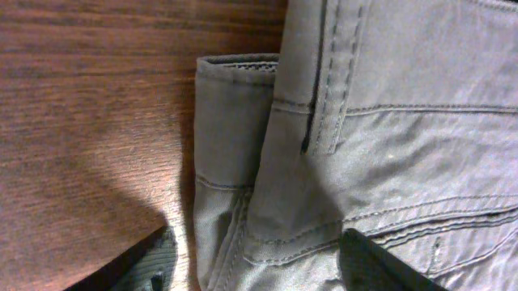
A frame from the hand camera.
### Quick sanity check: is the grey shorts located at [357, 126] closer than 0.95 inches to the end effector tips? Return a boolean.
false

